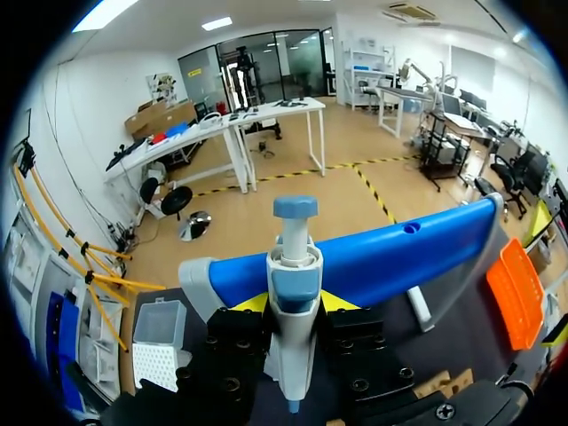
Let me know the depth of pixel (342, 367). 0.07 m
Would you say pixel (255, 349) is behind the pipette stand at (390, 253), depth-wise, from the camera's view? no
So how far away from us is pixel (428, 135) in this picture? 1.92 m
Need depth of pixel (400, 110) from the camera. 2.09 m
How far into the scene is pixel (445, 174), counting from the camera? 1.69 m
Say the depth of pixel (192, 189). 2.08 m
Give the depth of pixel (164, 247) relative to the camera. 1.51 m
